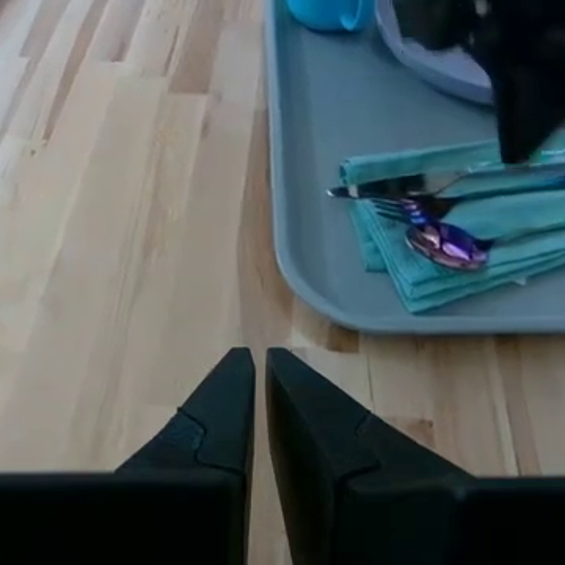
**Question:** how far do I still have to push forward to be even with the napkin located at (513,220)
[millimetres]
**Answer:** 264

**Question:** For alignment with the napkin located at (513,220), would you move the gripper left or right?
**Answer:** right

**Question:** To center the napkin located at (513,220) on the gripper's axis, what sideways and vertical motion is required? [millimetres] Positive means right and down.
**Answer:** (202, 24)

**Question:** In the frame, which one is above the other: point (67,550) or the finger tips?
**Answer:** the finger tips

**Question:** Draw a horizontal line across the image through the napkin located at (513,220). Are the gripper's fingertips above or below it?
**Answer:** below

